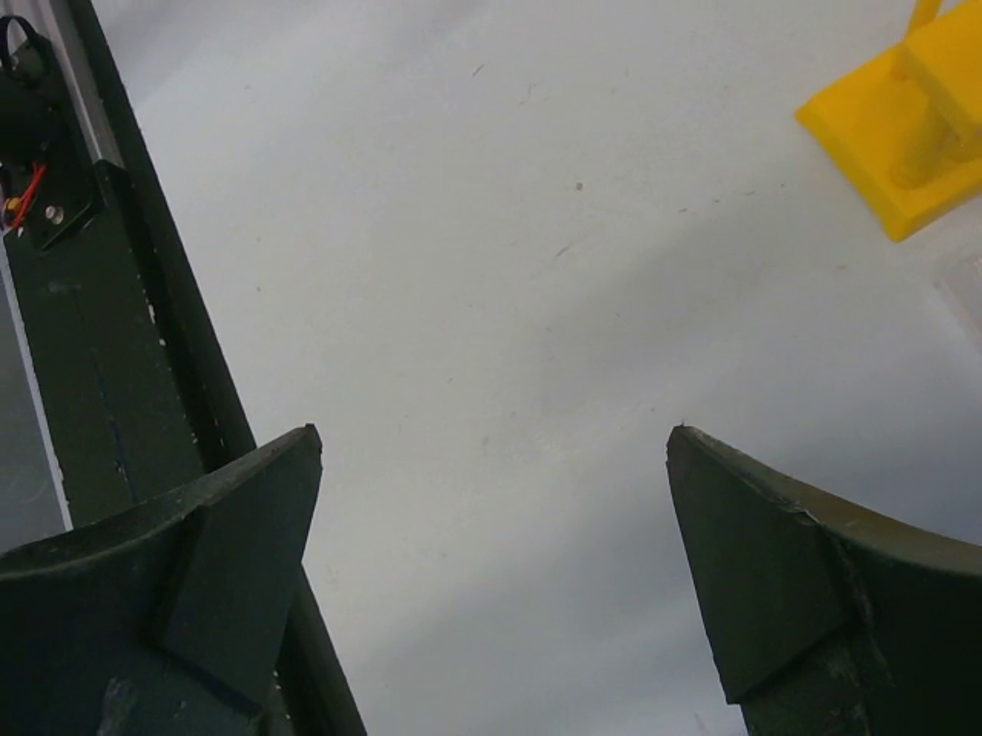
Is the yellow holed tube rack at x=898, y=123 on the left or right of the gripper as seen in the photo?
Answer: Right
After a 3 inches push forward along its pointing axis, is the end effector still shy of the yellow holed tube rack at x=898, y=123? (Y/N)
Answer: Y
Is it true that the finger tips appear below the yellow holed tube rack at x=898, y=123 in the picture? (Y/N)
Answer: Y
